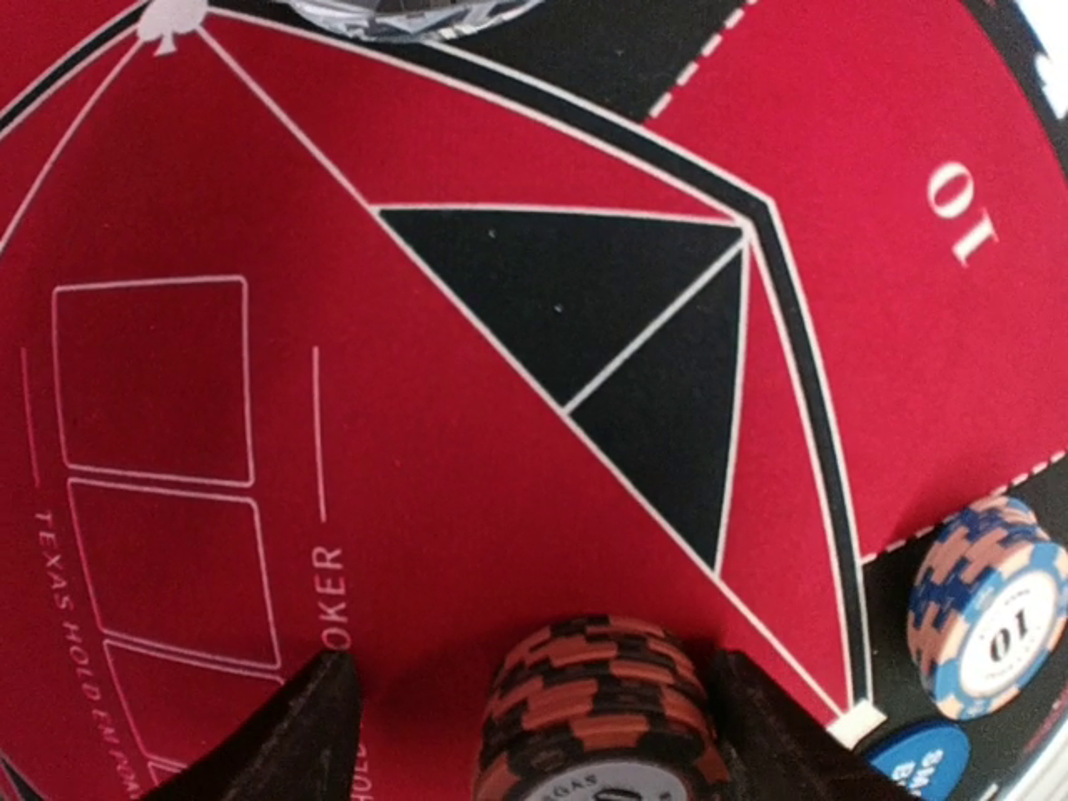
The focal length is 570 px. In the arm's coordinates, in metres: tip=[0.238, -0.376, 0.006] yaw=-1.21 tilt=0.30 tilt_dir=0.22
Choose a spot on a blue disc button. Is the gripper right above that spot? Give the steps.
Blue disc button: at (925, 766)
Going straight down, the gripper lands at: (531, 681)
Error right in the picture ~ 0.101 m
Error up in the picture ~ -0.046 m
Picture right, in the arm's axes = (cos(yaw), sin(yaw)) = (cos(-1.21), sin(-1.21)) = (0.353, -0.936)
Picture up, in the arm's axes = (-sin(yaw), cos(yaw)) = (0.936, 0.353)
Move = error right * picture right + error up * picture up = 0.101 * (0.353, -0.936) + (-0.046) * (0.936, 0.353) = (-0.007, -0.111) m
Goal = tip + move = (0.238, -0.376) + (-0.007, -0.111) = (0.231, -0.487) m
Distance to move = sqrt((-0.007)**2 + (-0.111)**2) = 0.111 m
Lined up (within 0.02 m)? 0.111 >= 0.02, so no
